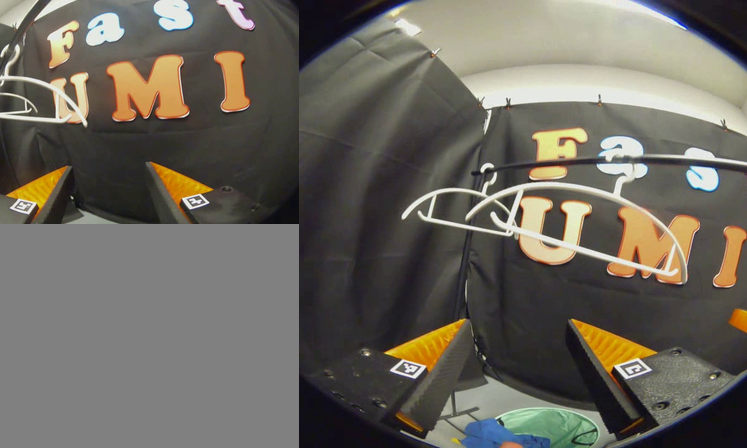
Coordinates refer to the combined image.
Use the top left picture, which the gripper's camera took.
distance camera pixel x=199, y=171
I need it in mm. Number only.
659

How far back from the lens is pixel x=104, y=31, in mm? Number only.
664

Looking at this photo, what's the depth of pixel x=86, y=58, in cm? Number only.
69.9

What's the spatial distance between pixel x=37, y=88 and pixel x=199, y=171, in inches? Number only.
44.6

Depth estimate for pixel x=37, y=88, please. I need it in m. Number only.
0.776

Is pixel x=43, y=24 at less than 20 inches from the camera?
no

